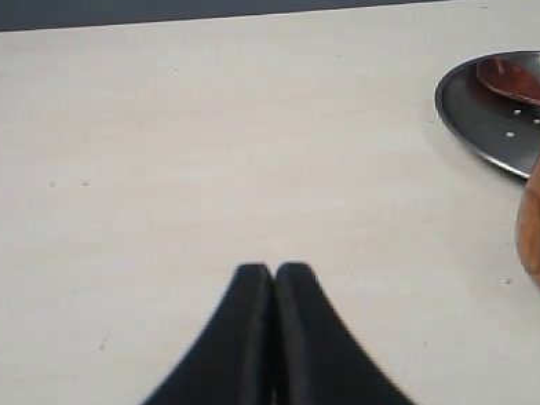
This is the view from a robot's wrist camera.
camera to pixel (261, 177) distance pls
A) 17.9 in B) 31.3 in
A) 17.9 in
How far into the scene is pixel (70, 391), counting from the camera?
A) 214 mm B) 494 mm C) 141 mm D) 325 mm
D) 325 mm
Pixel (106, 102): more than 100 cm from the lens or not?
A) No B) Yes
A) No
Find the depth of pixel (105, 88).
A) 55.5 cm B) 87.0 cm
A) 55.5 cm
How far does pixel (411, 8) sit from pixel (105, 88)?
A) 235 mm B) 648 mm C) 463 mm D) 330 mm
D) 330 mm
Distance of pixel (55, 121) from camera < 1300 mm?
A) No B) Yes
B) Yes
